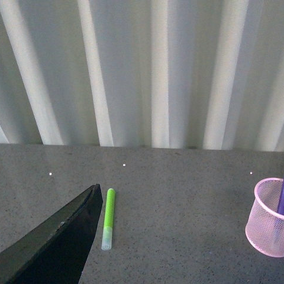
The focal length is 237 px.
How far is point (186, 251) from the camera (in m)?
0.387
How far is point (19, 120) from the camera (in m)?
0.644
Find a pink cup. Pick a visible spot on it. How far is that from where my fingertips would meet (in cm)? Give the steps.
Where the fingertips would meet: pixel (194, 195), depth ≈ 10.2 cm
Pink cup: pixel (274, 236), depth ≈ 36.0 cm
Ahead = object depth - fingertip depth = 36.0 - 10.2 = 25.8 cm
Right of the fingertips ≈ 14.6 cm
Down from the fingertips ≈ 11.9 cm
Distance = √(ahead² + right² + down²) = √(25.8² + 14.6² + 11.9²) = 31.9 cm
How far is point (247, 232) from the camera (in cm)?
41.4
